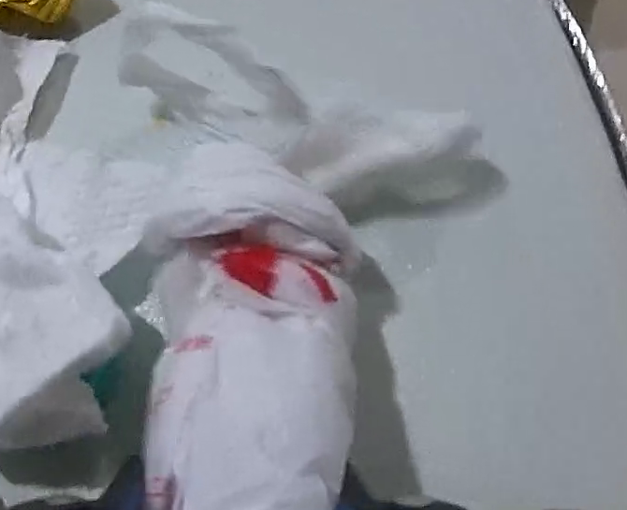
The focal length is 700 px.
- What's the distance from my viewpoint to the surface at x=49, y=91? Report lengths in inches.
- 9.9 in.
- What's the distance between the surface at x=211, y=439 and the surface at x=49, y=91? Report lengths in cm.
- 18.3 cm.
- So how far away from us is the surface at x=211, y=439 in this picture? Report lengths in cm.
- 12.0 cm.
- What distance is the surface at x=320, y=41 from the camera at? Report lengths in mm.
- 238 mm.
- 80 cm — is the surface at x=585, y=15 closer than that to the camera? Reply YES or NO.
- NO.
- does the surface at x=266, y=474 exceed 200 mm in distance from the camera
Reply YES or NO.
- NO.
